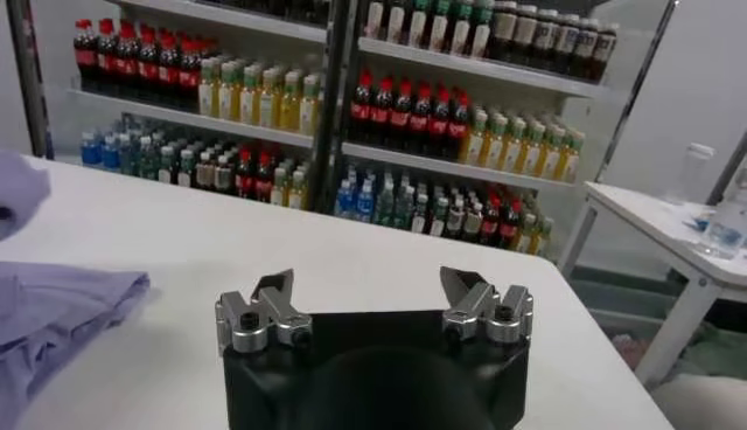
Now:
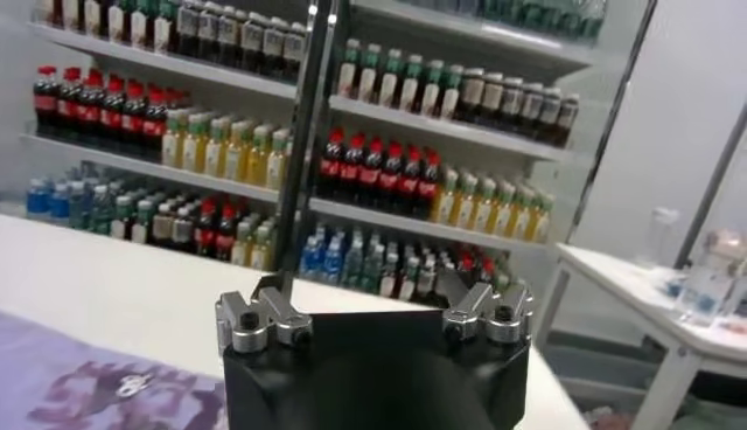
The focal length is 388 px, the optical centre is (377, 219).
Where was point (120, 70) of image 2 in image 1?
[149, 19]
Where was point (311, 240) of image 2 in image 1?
[344, 183]
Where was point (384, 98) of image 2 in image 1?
[413, 38]
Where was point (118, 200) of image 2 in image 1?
[162, 150]
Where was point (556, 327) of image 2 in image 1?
[581, 263]
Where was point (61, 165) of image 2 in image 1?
[106, 118]
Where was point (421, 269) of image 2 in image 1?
[451, 209]
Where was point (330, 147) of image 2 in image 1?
[360, 91]
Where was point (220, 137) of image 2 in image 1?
[252, 85]
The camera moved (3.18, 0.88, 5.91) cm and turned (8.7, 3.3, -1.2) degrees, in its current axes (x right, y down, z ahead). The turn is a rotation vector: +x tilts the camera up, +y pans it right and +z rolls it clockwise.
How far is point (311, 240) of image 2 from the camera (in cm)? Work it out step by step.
In image 1: (344, 183)
Lens distortion: small
Without the rotation = (344, 183) rotated by (-8.7, -3.3, 1.2) degrees = (322, 241)
Parallax in x = 322 - 311 = 11 px
Pixels from centre = 322 - 377 = -55 px
Depth = (focal length × move right - pixels from centre × move ahead) / parallax = (388 × 3.18 - (-55) × 5.91) / 11 = (1233.84 - (-325.05)) / 11 = 1558.89 / 11 = 141.7 cm
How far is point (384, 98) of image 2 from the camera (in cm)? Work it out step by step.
In image 1: (413, 38)
Lens distortion: small
Without the rotation = (413, 38) rotated by (-8.7, -3.3, 1.2) degrees = (392, 107)
Parallax in y = 107 - 98 = 9 px, too small to triangulate
Depth ≈ 132.1 cm
